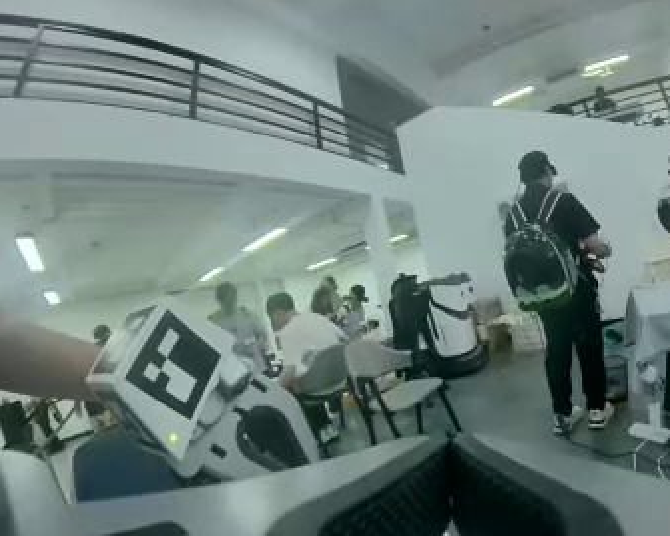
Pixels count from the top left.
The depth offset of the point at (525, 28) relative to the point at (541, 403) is 8.9 feet.
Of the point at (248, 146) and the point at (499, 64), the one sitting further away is the point at (499, 64).
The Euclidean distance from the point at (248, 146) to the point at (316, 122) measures 4.1 feet.
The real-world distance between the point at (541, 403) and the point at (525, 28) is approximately 23.4 feet.
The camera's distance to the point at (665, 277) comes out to 6.6 feet.
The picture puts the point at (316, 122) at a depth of 13.6 feet.
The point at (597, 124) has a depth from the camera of 8.7 feet.
